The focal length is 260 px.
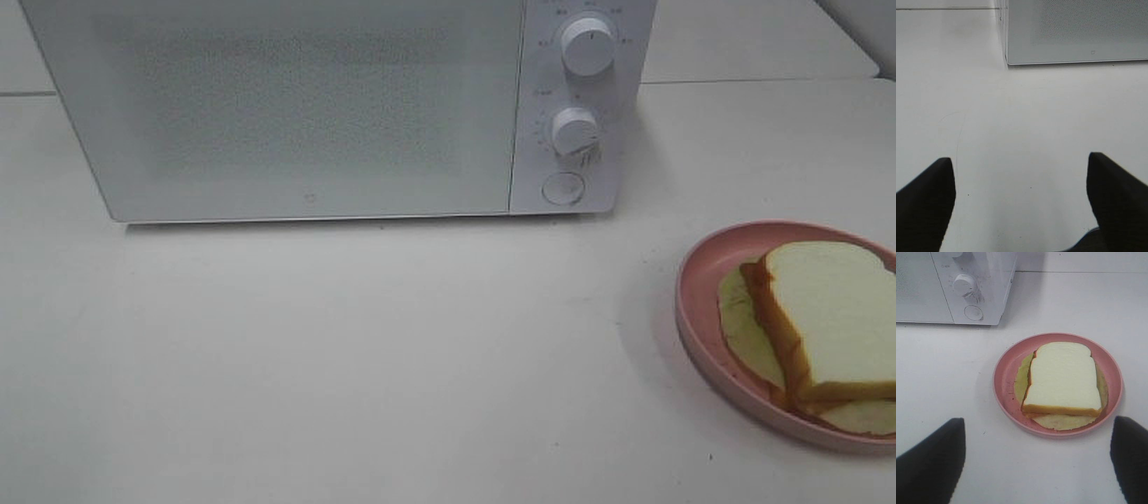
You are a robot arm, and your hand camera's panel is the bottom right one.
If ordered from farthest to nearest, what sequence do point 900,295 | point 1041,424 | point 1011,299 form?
1. point 1011,299
2. point 900,295
3. point 1041,424

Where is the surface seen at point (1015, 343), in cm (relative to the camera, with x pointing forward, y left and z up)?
(47.8, 1.2, 6.3)

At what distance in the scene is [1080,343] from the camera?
18.65 inches

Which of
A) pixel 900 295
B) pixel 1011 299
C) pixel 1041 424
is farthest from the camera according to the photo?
pixel 1011 299

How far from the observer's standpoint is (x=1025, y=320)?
1.872 ft

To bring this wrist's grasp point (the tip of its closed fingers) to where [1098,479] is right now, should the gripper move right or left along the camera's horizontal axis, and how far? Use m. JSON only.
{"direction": "right", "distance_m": 0.093}

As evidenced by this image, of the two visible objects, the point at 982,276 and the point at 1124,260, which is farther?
the point at 1124,260

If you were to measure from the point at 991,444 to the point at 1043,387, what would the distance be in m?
0.11

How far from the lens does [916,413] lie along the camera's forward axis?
1.431 feet

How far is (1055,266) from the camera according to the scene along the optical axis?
71.6 centimetres

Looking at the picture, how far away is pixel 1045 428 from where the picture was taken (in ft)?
1.27

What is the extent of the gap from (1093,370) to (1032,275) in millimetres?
402

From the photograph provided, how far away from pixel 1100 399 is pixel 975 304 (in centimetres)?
29.5

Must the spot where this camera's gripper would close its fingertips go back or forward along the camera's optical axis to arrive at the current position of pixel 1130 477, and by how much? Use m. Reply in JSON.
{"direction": "back", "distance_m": 0.020}

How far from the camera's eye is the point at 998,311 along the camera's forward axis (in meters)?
0.52

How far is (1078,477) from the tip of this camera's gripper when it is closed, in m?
0.26

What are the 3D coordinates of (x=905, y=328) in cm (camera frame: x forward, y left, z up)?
(57.7, 24.8, 10.6)

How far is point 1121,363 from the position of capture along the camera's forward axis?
473mm

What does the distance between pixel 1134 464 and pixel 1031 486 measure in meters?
0.28

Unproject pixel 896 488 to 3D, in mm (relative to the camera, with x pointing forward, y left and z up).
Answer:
(68, 31, -27)

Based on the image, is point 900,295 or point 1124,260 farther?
point 1124,260

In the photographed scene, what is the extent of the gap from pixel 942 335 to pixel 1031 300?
0.717 ft

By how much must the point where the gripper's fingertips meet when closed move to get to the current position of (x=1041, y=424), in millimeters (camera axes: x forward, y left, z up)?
(267, -21, -42)

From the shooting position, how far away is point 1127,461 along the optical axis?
0.338 feet

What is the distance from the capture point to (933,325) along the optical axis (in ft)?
1.90

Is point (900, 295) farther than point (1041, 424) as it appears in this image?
Yes

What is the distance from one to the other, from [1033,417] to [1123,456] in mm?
287
